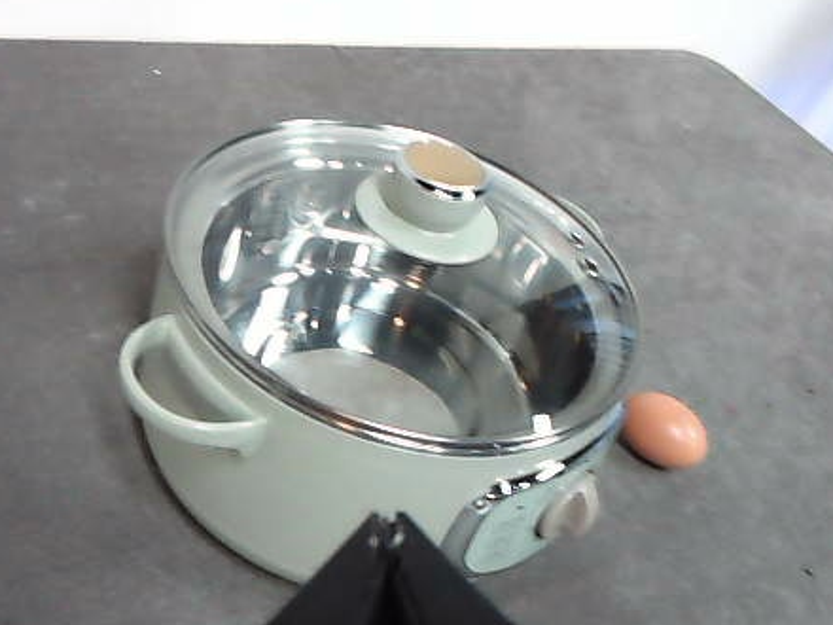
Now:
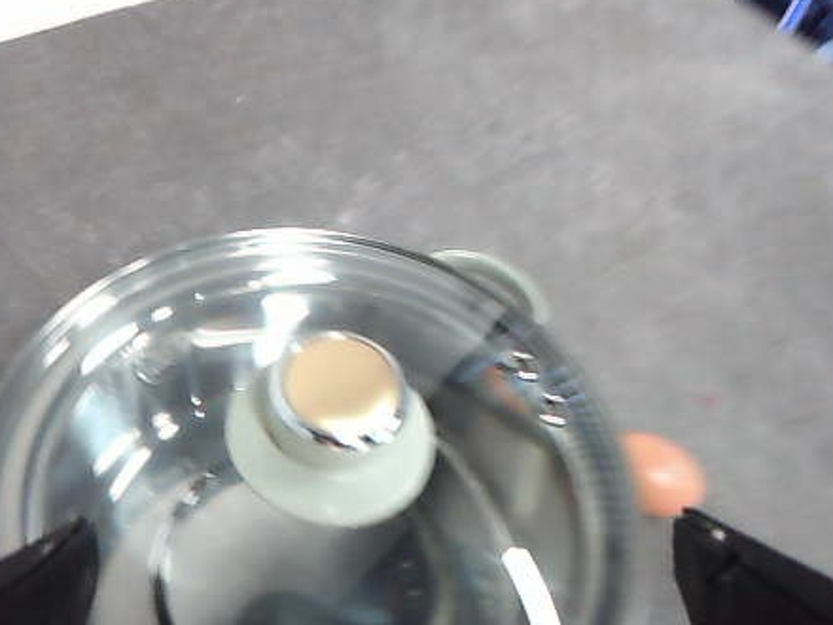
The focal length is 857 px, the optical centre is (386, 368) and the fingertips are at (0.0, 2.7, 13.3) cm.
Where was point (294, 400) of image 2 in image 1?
[410, 162]
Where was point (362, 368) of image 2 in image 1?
[460, 164]
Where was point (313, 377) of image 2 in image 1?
[426, 158]
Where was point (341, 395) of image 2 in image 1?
[442, 172]
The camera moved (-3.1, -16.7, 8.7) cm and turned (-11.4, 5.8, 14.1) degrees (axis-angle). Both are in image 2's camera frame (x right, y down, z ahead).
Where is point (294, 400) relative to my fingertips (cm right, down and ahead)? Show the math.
In image 1: (410, 162)
Lens distortion: small
Corrected for the turn = (410, 162) rotated by (11.4, -5.8, -14.1) degrees = (245, -19)
Parallax in y = -19 − 400 = -419 px
Pixels from centre = -19 − 368 = -387 px
Depth = (focal length × move down − pixels from centre × move ahead) ÷ parallax = (857 × (-16.7) − (-387) × 8.7) ÷ (-419) = (-14311.9 − (-3366.9)) ÷ (-419) = -10945 ÷ (-419) = 26.1 cm
Right of the camera = (x − centre x) × depth ÷ focal length = (294 − 386) × 26.1 ÷ 857 = -2.8 cm
Down from the camera = (y − centre y) × depth ÷ focal length = (400 − 368) × 26.1 ÷ 857 = 1.0 cm
Offset = (right, down, depth) − fingertips = (-2.8, 1.0, 26.1) − (0.0, 2.7, 13.3) = (-2.8, -1.7, 12.8) cm
Would closing now pinch that exact spot? no
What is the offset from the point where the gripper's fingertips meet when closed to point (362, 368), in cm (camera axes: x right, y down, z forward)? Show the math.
In image 1: (460, 164)
Lens distortion: small
Corrected for the turn = (460, 164) rotated by (11.4, -5.8, -14.1) degrees = (298, -28)
Parallax in y = -28 − 368 = -396 px
Pixels from centre = -28 − 368 = -396 px
Depth = (focal length × move down − pixels from centre × move ahead) ÷ parallax = (857 × (-16.7) − (-396) × 8.7) ÷ (-396) = (-14311.9 − (-3445.2)) ÷ (-396) = -10866.7 ÷ (-396) = 27.4 cm
Right of the camera = (x − centre x) × depth ÷ focal length = (362 − 386) × 27.4 ÷ 857 = -0.8 cm
Down from the camera = (y − centre y) × depth ÷ focal length = (368 − 368) × 27.4 ÷ 857 = 0.0 cm
Offset = (right, down, depth) − fingertips = (-0.8, 0.0, 27.4) − (0.0, 2.7, 13.3) = (-0.8, -2.7, 14.1) cm
Would closing now pinch that exact spot? no
